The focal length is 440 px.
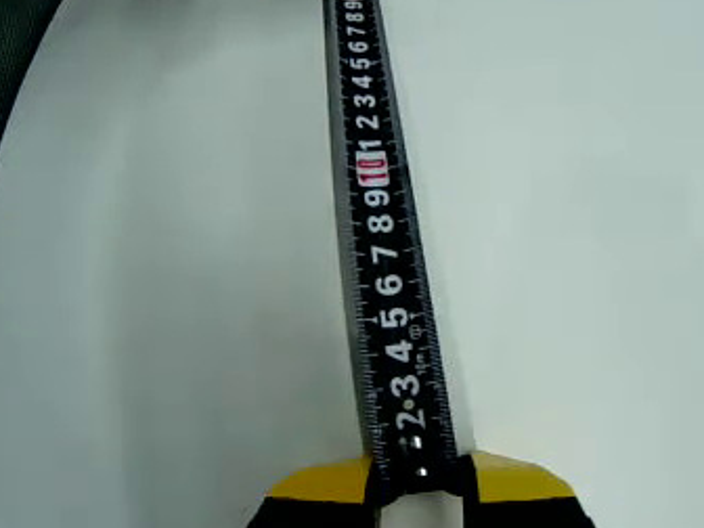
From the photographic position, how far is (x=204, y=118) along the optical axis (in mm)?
179

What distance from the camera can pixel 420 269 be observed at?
133 millimetres

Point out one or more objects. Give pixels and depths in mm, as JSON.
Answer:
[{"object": "blade", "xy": [374, 198], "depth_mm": 140}]

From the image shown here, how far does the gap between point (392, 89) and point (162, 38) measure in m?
0.138

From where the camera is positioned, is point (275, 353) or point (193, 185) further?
point (193, 185)

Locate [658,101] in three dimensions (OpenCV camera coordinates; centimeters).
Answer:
(13.4, -7.2, 15.4)

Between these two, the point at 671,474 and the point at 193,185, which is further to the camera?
the point at 193,185

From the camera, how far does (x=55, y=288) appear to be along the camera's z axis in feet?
0.543

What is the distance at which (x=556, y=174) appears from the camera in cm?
15.0

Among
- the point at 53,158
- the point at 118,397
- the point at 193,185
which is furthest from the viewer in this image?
the point at 53,158

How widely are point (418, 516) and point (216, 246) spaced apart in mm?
115

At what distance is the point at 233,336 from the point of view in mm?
148

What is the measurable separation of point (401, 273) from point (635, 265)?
0.282 feet

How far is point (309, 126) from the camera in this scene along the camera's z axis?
169 millimetres

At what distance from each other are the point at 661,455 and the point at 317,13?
236 mm

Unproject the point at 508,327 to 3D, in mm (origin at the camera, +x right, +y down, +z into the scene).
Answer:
(50, 21, 137)

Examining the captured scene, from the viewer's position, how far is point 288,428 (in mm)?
137

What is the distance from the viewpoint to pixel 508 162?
0.154 metres
